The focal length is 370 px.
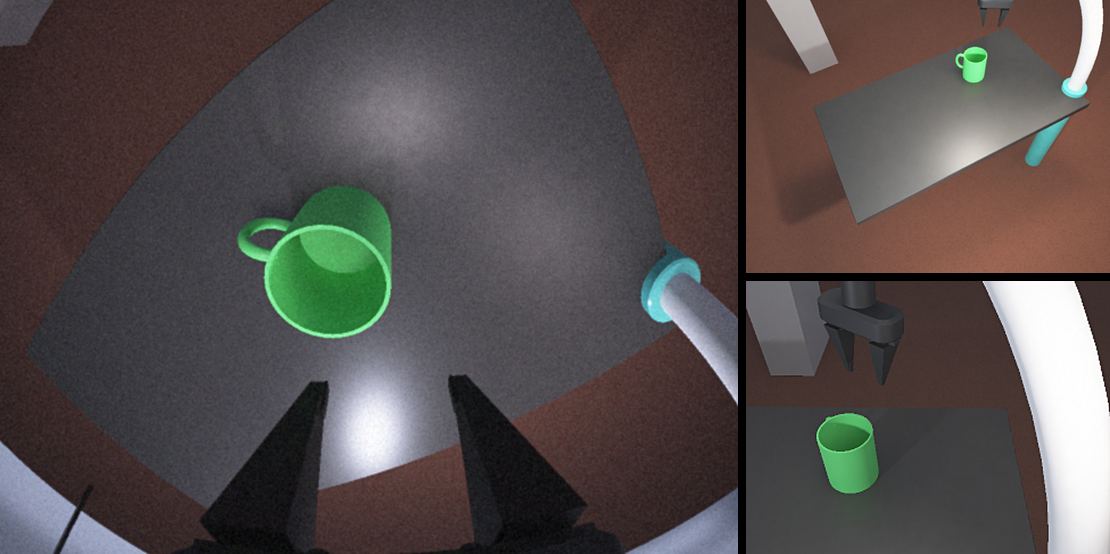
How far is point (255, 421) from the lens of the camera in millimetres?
499

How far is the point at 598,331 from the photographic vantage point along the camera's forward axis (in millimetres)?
397

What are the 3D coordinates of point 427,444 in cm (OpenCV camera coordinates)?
(8.5, 24.7, 50.3)

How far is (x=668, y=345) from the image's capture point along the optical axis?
116.5cm

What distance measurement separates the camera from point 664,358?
3.925ft

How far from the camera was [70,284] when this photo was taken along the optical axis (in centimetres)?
40.7

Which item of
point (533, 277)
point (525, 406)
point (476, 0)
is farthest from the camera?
point (525, 406)

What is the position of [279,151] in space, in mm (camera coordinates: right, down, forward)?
(-82, -115, 321)

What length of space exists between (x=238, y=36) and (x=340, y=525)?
7.847 ft

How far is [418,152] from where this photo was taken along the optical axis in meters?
0.32

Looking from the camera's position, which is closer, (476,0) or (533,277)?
(476,0)

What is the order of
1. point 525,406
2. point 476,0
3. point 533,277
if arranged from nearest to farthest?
point 476,0, point 533,277, point 525,406

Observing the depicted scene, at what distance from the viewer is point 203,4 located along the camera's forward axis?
73.1 centimetres

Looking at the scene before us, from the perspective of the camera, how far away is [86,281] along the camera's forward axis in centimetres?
40.2

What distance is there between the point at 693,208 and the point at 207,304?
1395mm

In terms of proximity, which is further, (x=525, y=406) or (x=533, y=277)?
(x=525, y=406)

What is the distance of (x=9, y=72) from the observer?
30.02 inches

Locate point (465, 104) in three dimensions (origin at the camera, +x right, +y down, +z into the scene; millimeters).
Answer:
(84, -150, 293)

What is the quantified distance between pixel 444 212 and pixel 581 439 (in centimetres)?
164.7

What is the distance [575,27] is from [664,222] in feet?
3.40

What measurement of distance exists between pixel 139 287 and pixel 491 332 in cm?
42.6

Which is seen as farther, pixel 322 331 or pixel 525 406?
pixel 525 406

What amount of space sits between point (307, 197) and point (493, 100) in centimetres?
19.2
